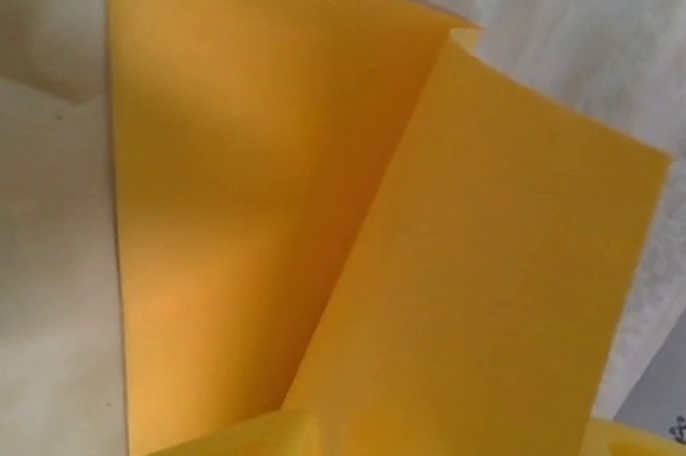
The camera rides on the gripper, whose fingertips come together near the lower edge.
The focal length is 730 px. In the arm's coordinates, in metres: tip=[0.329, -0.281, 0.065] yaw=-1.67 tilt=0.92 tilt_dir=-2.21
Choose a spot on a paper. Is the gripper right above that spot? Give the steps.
Paper: at (465, 287)
Spot straight below the gripper: (400, 411)
Offset right in the image ≈ 0.014 m
Offset up in the image ≈ 0.013 m
Image right, in the arm's axes = (cos(yaw), sin(yaw)) = (cos(-1.67), sin(-1.67)) = (-0.099, -0.995)
Image up, in the arm's axes = (-sin(yaw), cos(yaw)) = (0.995, -0.099)
Move = offset right * image right + offset up * image up = 0.014 * (-0.099, -0.995) + 0.013 * (0.995, -0.099) = (0.012, -0.015) m
Goal = tip + move = (0.329, -0.281) + (0.012, -0.015) = (0.341, -0.296) m
Length of the move = sqrt(0.012^2 + (-0.015)^2) = 0.019 m
Lined up (within 0.02 m)? 0.019 < 0.02, so yes
